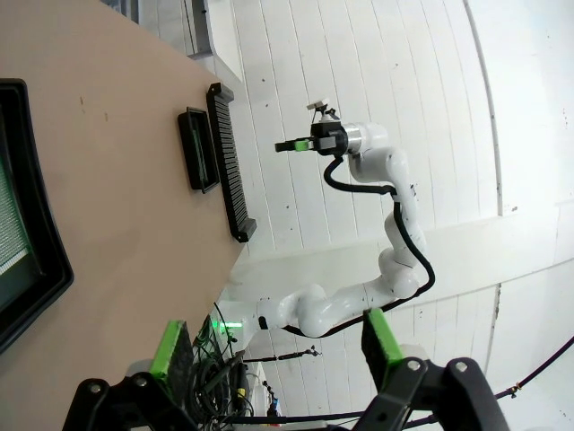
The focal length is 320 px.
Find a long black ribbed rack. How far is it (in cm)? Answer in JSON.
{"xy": [242, 226], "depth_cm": 100.4}
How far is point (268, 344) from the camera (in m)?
2.421
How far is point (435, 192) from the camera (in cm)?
208.7
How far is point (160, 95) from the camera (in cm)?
55.5
